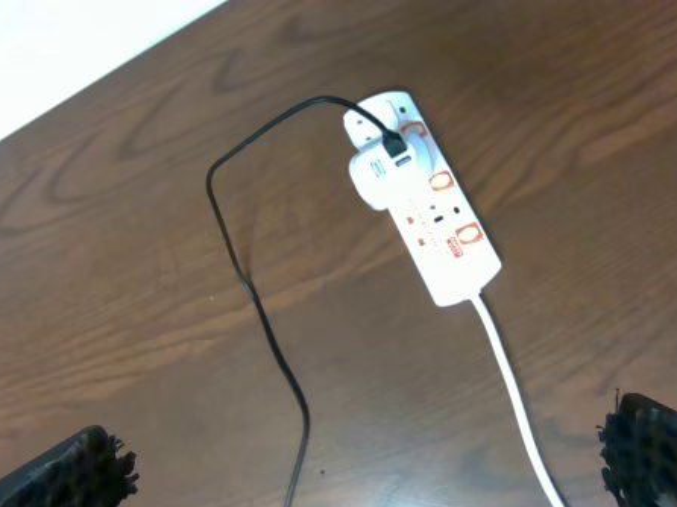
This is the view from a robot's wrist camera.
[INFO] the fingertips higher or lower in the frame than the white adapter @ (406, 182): lower
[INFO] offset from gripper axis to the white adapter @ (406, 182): 48 millimetres right and 33 millimetres down
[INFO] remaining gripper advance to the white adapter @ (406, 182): 334 millimetres
